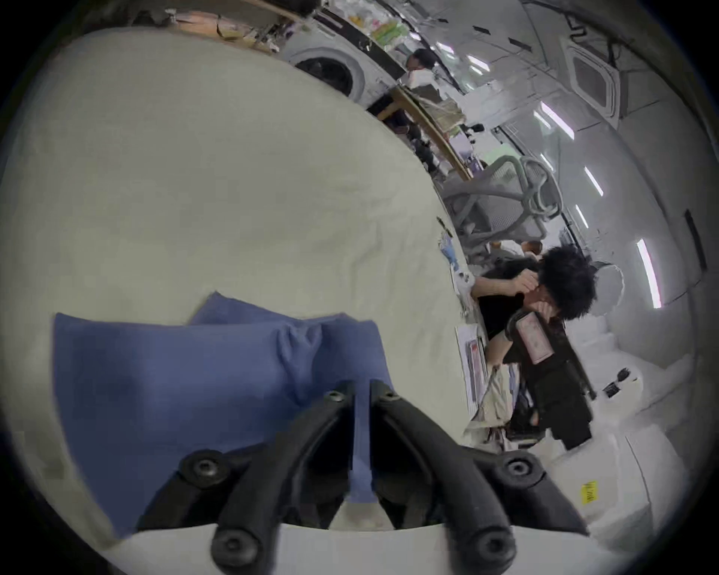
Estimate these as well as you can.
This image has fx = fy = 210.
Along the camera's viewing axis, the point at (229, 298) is 0.146 m out.
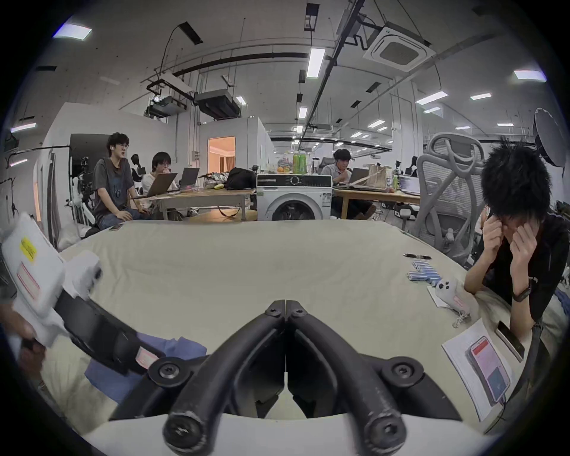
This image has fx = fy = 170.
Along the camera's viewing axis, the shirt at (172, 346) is 0.196 m out.
